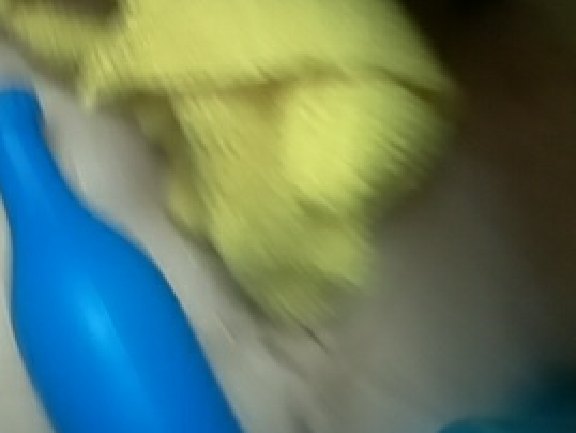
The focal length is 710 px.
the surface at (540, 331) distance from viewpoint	0.159 m
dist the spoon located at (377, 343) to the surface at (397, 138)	no spoon in view
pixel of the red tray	not in the image
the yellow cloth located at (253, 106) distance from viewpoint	0.115 m
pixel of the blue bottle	(138, 427)
